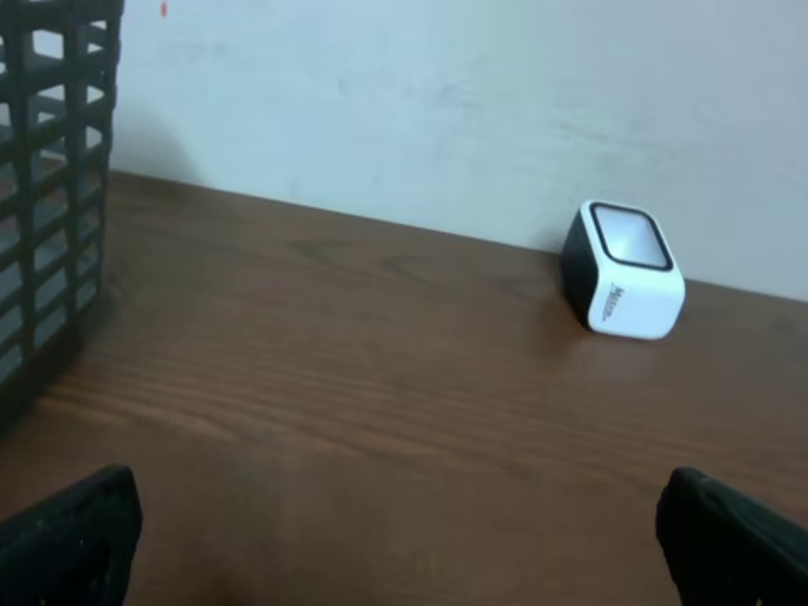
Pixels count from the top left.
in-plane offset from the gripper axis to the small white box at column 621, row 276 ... right: 199 mm and down: 119 mm
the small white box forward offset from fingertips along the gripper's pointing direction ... 375 mm
